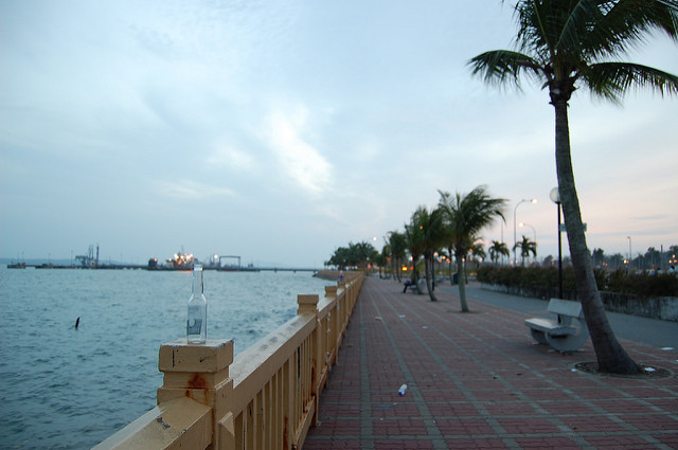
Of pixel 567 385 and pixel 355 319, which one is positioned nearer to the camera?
pixel 567 385

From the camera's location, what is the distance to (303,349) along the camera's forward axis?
452 cm

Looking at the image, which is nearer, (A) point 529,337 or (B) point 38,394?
(A) point 529,337

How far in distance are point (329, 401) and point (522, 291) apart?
25.6 meters

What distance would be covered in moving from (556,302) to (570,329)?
36.1 inches

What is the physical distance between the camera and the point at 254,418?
2.45 m

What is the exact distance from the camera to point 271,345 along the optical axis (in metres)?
2.97

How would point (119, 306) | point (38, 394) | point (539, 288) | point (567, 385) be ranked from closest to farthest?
1. point (567, 385)
2. point (38, 394)
3. point (539, 288)
4. point (119, 306)

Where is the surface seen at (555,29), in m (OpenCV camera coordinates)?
(3.36, -3.04, 7.48)

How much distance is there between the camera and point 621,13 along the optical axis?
7.03 meters

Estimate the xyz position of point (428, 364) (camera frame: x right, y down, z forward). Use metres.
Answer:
(1.54, 2.40, 8.28)

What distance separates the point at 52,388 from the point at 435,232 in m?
16.8

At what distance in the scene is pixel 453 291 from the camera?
115 ft

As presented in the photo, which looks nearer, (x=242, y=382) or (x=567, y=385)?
(x=242, y=382)

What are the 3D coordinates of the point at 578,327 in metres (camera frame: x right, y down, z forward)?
(4.53, 1.94, 9.09)

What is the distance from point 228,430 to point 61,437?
10.9 m

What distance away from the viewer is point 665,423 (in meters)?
5.09

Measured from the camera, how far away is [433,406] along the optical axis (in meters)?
5.84

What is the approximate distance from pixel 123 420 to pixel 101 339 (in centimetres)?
1546

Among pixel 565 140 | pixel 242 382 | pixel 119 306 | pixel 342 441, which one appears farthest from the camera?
pixel 119 306

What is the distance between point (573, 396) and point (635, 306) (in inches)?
516

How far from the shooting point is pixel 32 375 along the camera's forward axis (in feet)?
54.6

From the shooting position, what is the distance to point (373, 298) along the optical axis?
27.3 metres
